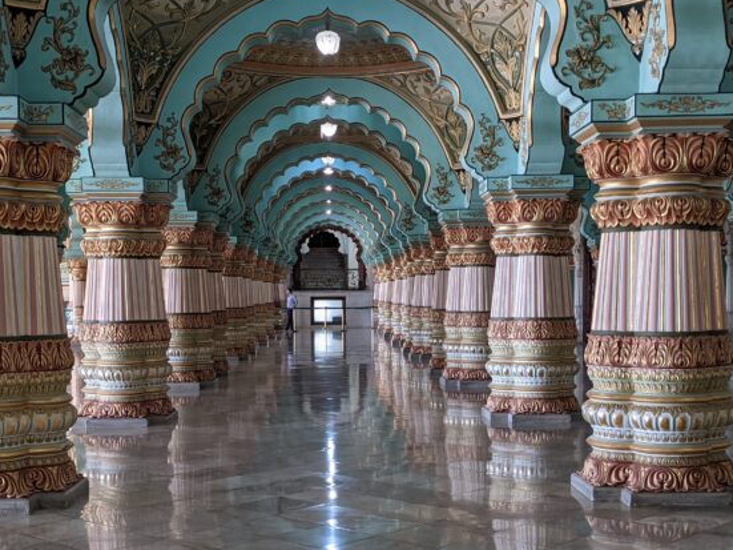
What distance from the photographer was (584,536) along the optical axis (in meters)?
6.01

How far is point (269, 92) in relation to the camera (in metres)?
15.4

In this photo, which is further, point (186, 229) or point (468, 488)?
point (186, 229)

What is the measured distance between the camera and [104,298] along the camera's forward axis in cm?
1118

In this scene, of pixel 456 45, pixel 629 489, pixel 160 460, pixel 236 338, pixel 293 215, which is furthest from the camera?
pixel 293 215

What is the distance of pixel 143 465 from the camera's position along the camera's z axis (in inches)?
340

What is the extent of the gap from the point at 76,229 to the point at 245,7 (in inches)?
597

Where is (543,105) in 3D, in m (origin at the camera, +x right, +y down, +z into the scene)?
(2.03, -1.94, 11.28)

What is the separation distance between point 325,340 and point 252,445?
81.7 feet

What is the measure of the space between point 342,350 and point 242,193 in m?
6.42

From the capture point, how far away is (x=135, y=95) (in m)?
11.3

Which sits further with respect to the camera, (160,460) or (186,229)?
(186,229)

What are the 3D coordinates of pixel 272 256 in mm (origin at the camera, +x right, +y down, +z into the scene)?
(-3380, -649, 34352)

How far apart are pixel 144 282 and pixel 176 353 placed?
4308mm

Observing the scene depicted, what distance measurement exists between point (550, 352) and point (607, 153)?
15.3ft

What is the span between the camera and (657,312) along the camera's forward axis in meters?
6.96

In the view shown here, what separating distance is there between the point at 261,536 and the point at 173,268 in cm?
1059

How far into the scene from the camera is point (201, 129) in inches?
611

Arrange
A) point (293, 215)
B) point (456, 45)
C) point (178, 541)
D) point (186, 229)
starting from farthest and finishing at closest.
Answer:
1. point (293, 215)
2. point (186, 229)
3. point (456, 45)
4. point (178, 541)

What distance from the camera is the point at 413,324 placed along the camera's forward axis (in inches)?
1034

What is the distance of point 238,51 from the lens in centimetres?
1160

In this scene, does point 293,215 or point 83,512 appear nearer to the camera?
point 83,512

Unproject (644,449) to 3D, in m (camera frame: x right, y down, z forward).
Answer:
(2.01, 1.26, 6.96)
